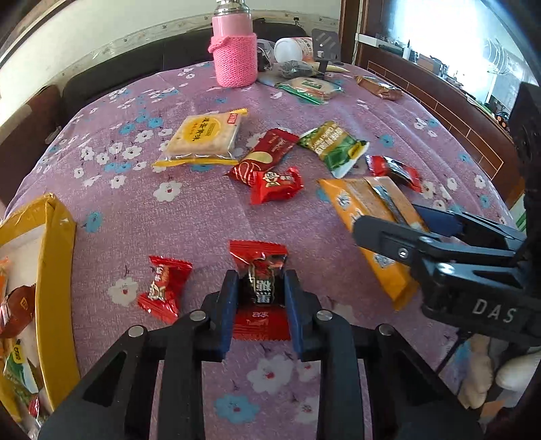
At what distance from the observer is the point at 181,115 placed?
9.36 inches

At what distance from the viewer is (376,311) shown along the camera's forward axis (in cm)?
11.4

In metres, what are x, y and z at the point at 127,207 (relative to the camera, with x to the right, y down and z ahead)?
(-0.120, -0.013, 0.161)

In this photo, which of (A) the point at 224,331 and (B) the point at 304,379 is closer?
(A) the point at 224,331

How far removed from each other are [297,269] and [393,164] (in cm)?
15.0

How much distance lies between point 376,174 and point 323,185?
0.080 metres

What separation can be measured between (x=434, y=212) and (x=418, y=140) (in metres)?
0.182

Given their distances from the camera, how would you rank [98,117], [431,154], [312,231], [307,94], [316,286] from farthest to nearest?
[98,117], [307,94], [431,154], [312,231], [316,286]

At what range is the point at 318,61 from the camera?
29.3 centimetres

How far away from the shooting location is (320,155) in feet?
0.620

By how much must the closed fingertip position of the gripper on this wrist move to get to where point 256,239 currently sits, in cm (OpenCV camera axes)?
(-0.2, -2.3, 1.5)

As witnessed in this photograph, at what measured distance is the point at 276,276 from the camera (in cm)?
11.7

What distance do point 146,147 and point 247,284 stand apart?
201 mm

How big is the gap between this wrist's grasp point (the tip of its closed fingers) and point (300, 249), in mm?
34

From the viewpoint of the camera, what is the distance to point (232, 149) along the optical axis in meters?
0.184

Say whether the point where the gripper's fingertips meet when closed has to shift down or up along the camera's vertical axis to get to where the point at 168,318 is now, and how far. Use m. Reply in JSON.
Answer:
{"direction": "down", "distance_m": 0.022}

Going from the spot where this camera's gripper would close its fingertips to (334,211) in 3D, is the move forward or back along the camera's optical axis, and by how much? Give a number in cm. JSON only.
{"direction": "forward", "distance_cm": 2.9}

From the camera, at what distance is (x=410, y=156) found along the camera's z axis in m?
0.203

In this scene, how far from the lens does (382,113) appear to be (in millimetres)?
261

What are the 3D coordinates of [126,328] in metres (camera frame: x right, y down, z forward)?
(-0.089, 0.071, 0.105)

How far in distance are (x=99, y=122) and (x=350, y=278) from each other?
480mm

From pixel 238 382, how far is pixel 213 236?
100 millimetres

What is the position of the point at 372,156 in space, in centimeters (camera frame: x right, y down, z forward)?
(11.7, -6.8, 18.7)

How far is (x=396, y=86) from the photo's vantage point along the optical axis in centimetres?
74.7

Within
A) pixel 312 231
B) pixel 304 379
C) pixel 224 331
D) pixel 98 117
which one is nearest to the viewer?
pixel 224 331

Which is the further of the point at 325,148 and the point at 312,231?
the point at 325,148

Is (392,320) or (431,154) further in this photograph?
(431,154)
